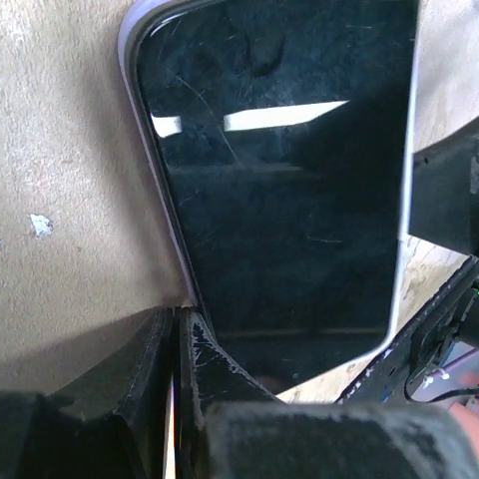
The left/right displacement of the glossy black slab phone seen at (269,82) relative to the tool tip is 1 inch to the right.
